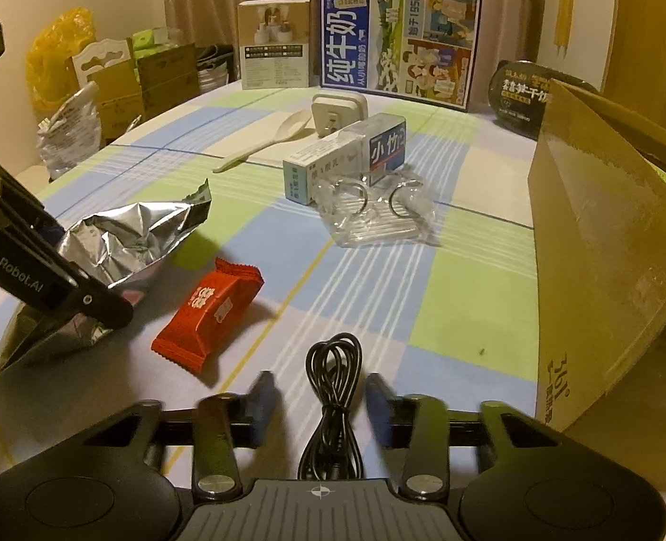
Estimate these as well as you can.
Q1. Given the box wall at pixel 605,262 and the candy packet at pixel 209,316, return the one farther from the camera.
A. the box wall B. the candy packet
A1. B. the candy packet

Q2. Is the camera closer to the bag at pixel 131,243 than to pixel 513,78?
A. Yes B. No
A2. A. Yes

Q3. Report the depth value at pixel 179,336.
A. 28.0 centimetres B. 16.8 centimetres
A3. B. 16.8 centimetres

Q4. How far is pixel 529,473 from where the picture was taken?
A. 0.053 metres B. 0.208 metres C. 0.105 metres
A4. A. 0.053 metres

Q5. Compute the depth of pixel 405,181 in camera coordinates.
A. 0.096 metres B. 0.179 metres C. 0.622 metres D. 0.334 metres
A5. D. 0.334 metres

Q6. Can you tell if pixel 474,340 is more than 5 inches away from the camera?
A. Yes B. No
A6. A. Yes

